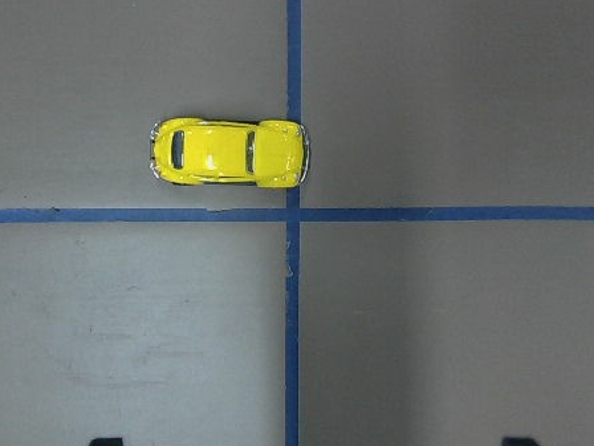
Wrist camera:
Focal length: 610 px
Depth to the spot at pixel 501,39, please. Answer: 45 centimetres
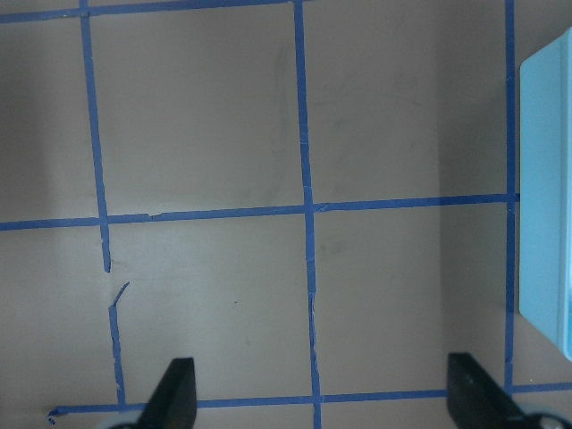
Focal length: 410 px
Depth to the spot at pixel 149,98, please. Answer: 48 centimetres
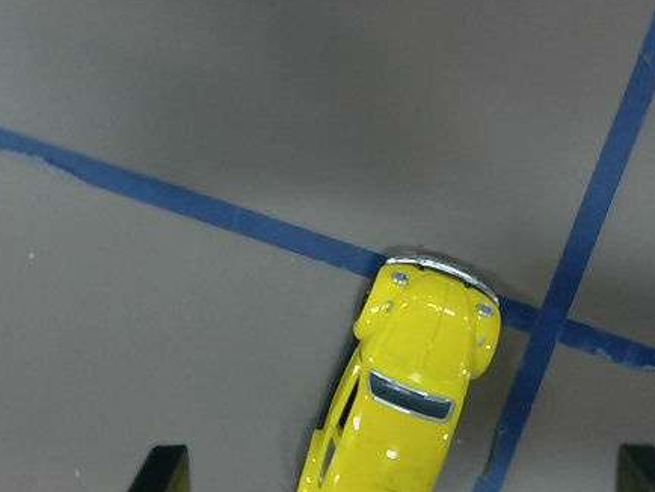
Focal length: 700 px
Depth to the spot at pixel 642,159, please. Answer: 24 centimetres
